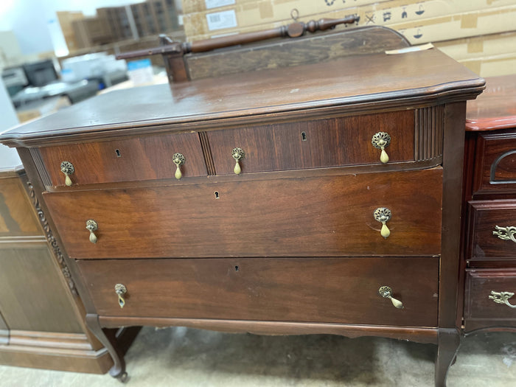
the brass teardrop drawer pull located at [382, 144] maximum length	0.07 metres.
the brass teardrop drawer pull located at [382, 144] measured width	0.04 metres.
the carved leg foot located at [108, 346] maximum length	0.24 metres.
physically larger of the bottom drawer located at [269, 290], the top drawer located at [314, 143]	The bottom drawer.
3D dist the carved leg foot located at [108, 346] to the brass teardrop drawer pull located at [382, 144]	1.05 metres.
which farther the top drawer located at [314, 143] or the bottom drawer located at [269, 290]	The bottom drawer.
